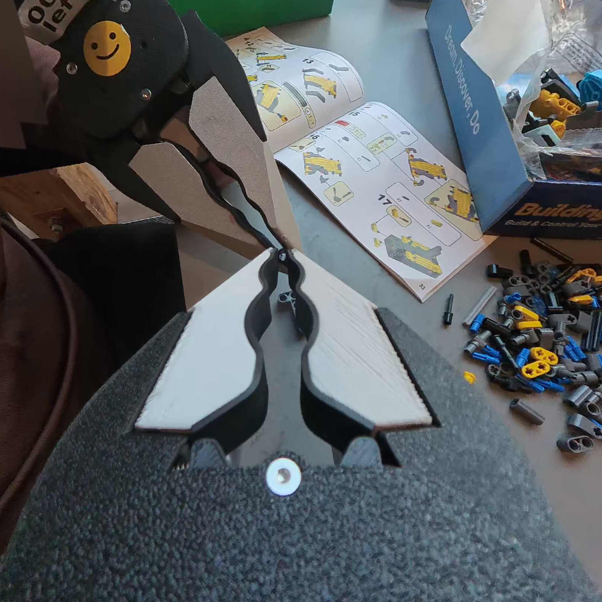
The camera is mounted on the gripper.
[request] what depth is point (118, 109) at
I need it in centimetres. Use a full sentence.
[reply] The z-distance from the camera to point (118, 109) is 14.2 cm.
[request] Estimate the camera's range to the blue box seen at (471, 110). I need it in centimetres. Use a full sentence.
[reply] Along the camera's viewing axis, the blue box seen at (471, 110) is 26.1 cm out.
[request] How far away from the viewer does the open instruction booklet seen at (355, 165) sit (centimetres)? Use a full sentence.
[reply] The z-distance from the camera to the open instruction booklet seen at (355, 165) is 26.2 cm.
[request] Of point (5, 243) and point (216, 410), which one is farther from the camera? Use a full sentence.
[reply] Ranking point (216, 410) and point (5, 243) by depth, the farther comes out as point (5, 243).
[request] Camera distance of point (174, 368) (centimetres)? Use a full sentence.
[reply] The range from the camera to point (174, 368) is 7.6 cm.
